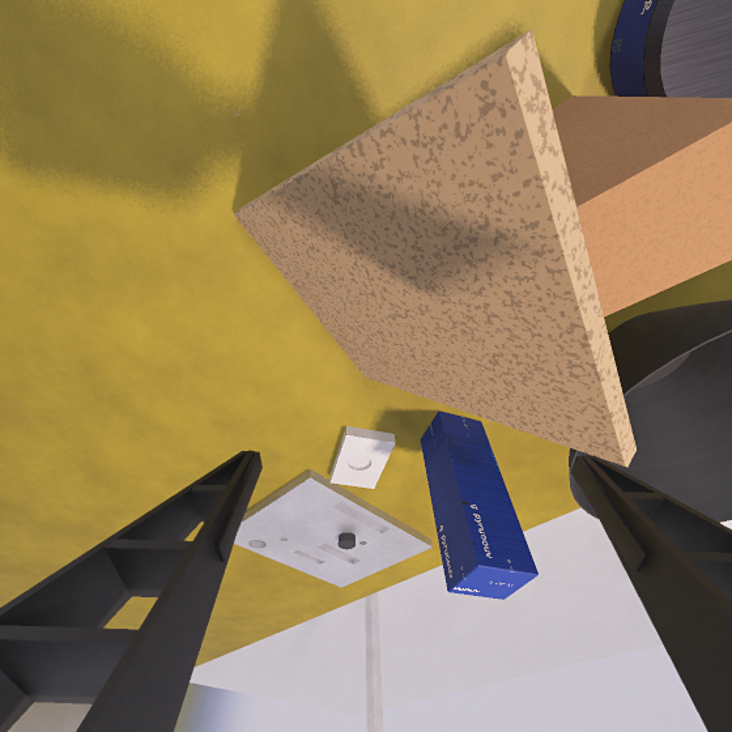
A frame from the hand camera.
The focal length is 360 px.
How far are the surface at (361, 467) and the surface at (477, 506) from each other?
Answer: 5.3 inches.
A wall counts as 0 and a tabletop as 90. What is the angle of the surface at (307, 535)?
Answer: 90°.
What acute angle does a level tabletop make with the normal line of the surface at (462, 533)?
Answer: 0°.
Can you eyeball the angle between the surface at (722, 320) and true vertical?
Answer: 25°.
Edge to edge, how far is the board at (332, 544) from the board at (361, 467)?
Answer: 0.4 inches.
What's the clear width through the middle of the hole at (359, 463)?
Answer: 0.9 inches.
